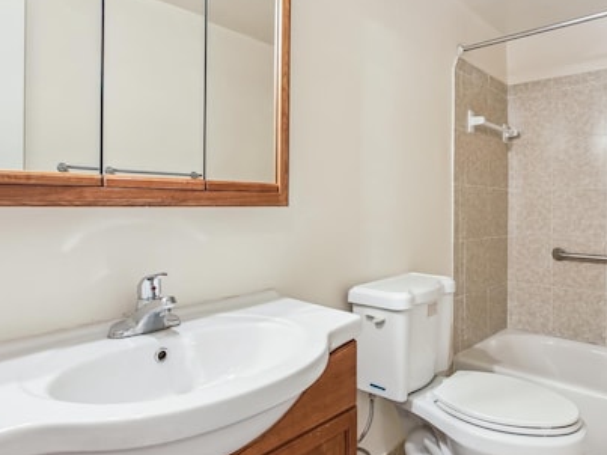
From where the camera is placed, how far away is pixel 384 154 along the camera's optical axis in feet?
5.66

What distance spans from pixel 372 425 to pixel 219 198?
3.92 ft

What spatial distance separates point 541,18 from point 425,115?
3.72 ft

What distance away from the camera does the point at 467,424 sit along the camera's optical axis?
133 cm

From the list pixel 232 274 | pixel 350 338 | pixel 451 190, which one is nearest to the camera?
pixel 350 338

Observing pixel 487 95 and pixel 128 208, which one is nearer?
pixel 128 208

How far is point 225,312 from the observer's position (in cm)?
119

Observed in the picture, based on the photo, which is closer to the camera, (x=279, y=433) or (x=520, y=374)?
(x=279, y=433)

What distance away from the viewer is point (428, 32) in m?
1.92

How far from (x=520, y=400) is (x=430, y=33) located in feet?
5.32

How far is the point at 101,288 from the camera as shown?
1.06 m

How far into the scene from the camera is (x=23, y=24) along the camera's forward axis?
2.99 ft

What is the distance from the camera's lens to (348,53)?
156 cm

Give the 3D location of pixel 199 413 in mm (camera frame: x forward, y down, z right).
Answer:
(659, 269, -145)

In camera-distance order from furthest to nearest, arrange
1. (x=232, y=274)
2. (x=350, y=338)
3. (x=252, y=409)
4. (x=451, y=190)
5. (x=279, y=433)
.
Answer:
1. (x=451, y=190)
2. (x=232, y=274)
3. (x=350, y=338)
4. (x=279, y=433)
5. (x=252, y=409)

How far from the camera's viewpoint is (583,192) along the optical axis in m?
2.23

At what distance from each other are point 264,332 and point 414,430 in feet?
3.03

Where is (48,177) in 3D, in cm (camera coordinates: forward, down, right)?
(91, -10, -49)

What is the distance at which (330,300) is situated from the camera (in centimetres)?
156

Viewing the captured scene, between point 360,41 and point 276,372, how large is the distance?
131cm

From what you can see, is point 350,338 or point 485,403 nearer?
point 350,338

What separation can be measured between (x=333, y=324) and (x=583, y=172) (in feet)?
6.57

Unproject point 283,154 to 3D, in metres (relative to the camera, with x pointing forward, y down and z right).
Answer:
(1.31, -0.23, -0.05)
